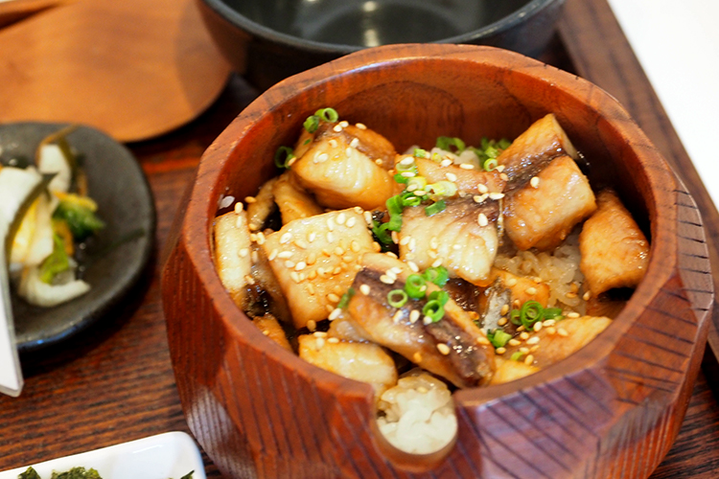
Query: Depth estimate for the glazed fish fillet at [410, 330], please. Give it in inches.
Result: About 11 in.
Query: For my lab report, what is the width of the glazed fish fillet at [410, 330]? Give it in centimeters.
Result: Close to 2 cm.
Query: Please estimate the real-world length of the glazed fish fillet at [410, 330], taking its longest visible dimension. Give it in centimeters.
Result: Looks like 5 cm.
